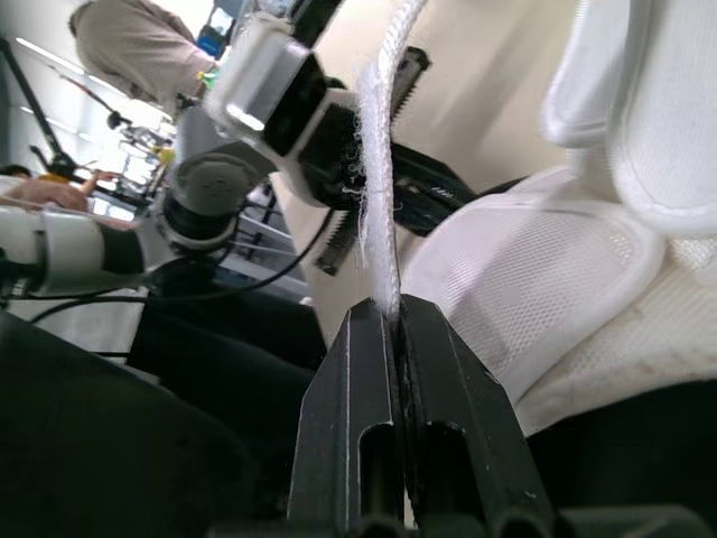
Looking at this photo, is the point at (x=326, y=294) farther from the camera than the point at (x=466, y=439)? Reply YES or NO.

YES

Find the distance between the point at (x=201, y=156) and the camera.

27.4 centimetres

If you measured from the camera, would the point at (x=450, y=279) or the point at (x=424, y=312) be closer?

The point at (x=424, y=312)

Checking: how far is the point at (x=346, y=365) from my camera right now?

7.0 centimetres

What is the depth value of the point at (x=505, y=407)?

6.5 centimetres

Please compute the straight-line distance between the point at (x=424, y=312) and the point at (x=201, y=156).

23.7 centimetres

